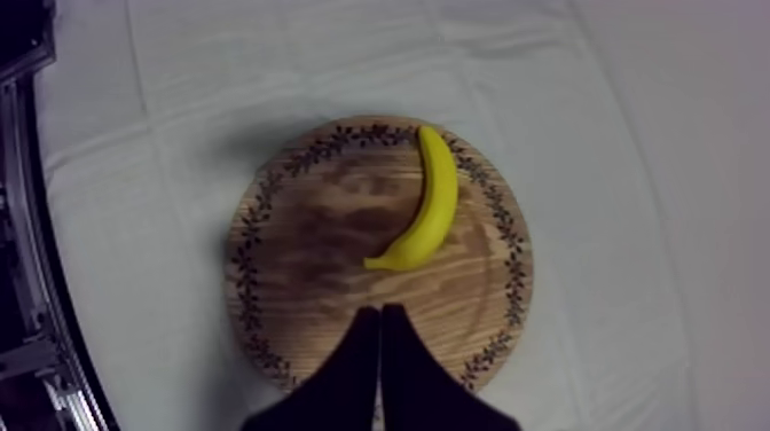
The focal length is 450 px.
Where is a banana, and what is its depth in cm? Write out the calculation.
Location: (430, 205)
Edges: (396, 271), (447, 146)
Size in pixels = sqrt((447 - 396)^2 + (271 - 146)^2) = 135 px
Real size: about 12.9 cm
Distance = focal length * real size / size in pixels = 450 * 12.9 / 135 = 43.0 cm
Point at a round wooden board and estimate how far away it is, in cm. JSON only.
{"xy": [311, 265], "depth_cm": 41.5}
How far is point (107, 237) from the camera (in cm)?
37.0
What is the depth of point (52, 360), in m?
0.329
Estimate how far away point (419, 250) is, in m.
0.409
